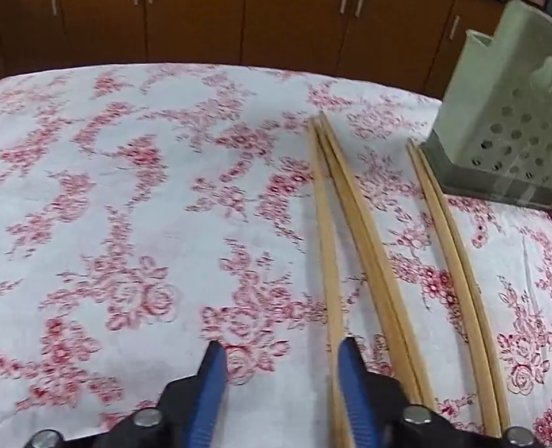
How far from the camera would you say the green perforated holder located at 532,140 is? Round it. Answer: About 19 centimetres
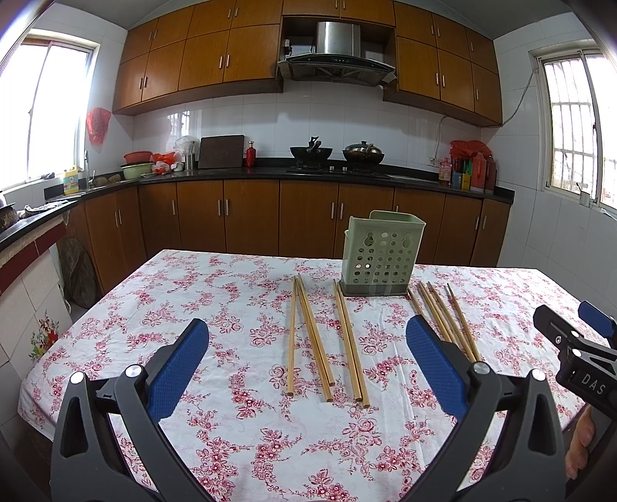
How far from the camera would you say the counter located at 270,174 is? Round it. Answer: About 145 centimetres
